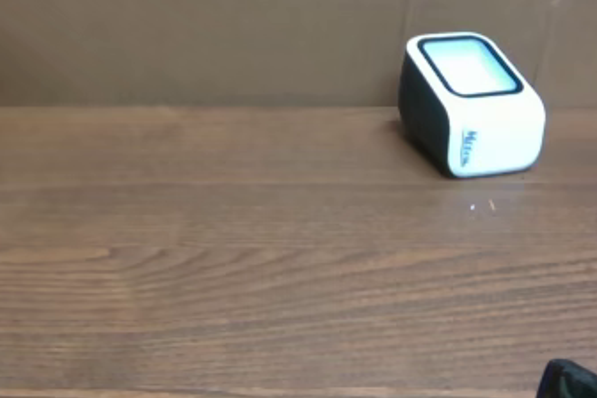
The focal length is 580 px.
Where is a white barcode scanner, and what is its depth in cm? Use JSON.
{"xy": [471, 111], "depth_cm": 45.9}
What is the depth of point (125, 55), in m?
0.606
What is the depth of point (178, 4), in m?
0.577
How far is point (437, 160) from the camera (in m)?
0.495
